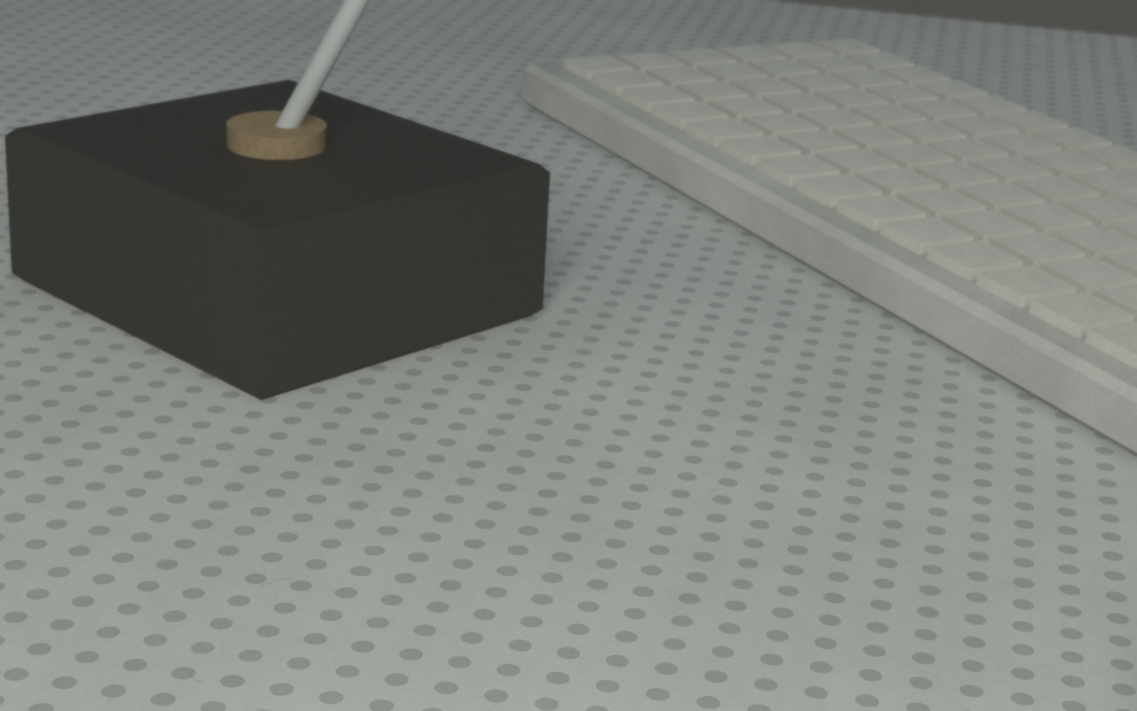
[request] Depth estimate for the point at (1,187), please. In mm, please. Digits only.
[reply] 539
[request] How far is the point at (556,164) from where the picture was taken (mm)? Digits only.
[reply] 588
[request] What's the range from the camera to the point at (238,659) (mm)? Digits only.
[reply] 323
[request] Looking at this photo, what's the depth of the point at (35,600) (mm)? Digits only.
[reply] 337
[request] Work out how far the point at (220,362) is from the camera's viewpoint. In mm, please. Digits only.
[reply] 422
